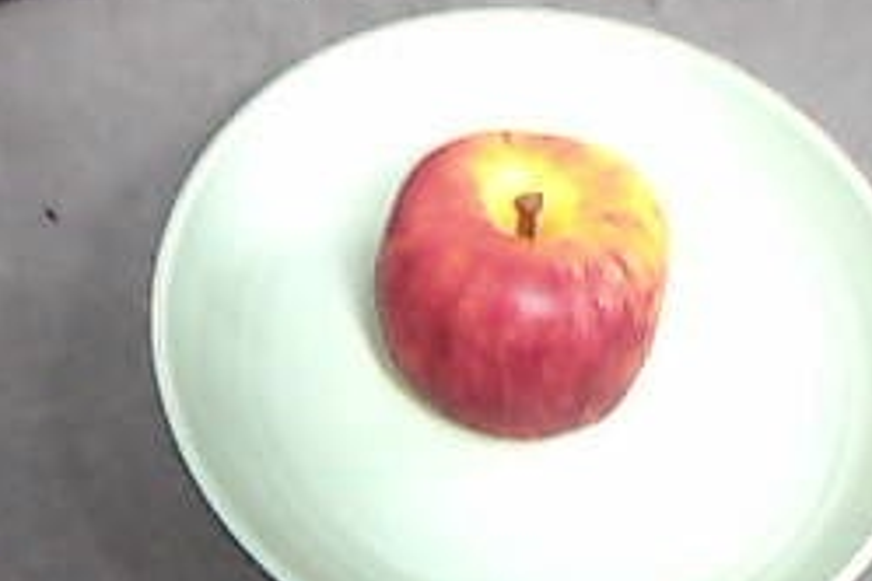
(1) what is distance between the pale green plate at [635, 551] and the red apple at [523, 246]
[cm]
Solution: Approximately 8.6 cm
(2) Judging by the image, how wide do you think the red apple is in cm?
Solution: Approximately 6.6 cm
